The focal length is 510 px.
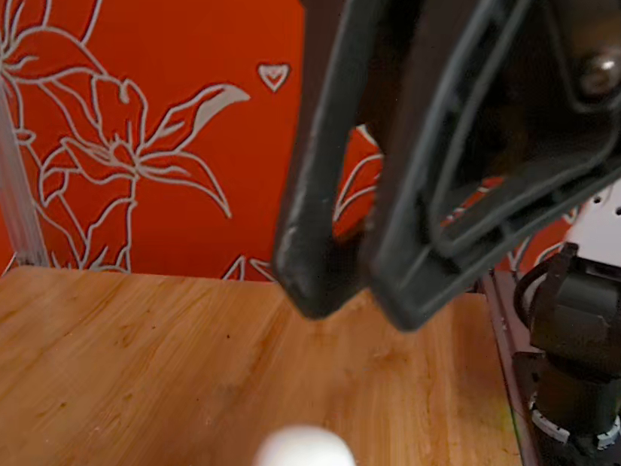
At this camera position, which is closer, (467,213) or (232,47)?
(467,213)

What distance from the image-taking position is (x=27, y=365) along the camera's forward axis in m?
0.544

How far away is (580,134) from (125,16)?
0.723m

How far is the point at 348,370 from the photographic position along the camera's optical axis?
521mm

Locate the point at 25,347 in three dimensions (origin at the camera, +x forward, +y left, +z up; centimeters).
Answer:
(57.9, 33.9, -12.8)

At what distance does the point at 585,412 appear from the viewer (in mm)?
400

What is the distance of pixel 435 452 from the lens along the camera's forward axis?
414 mm

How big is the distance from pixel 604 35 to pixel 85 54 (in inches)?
30.20

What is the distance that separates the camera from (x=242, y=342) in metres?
0.575

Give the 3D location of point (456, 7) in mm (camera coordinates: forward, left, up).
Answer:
(88, -23, 33)

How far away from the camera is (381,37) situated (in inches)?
4.79

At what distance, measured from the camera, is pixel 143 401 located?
18.96 inches

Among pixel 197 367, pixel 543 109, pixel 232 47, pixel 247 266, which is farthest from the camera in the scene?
pixel 247 266

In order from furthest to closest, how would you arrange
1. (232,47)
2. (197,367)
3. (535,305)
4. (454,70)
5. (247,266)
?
1. (247,266)
2. (232,47)
3. (197,367)
4. (535,305)
5. (454,70)

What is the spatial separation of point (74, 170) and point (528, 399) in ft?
2.331

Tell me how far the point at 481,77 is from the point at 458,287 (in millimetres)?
32

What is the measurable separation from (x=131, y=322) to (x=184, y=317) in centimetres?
6.7

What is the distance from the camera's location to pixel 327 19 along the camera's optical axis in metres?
0.114

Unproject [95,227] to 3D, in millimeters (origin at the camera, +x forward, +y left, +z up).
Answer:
(835, 356, 5)

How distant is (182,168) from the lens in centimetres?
77.2

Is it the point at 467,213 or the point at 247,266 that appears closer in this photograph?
the point at 467,213

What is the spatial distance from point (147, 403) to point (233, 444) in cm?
10.9

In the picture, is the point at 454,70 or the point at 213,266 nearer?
the point at 454,70
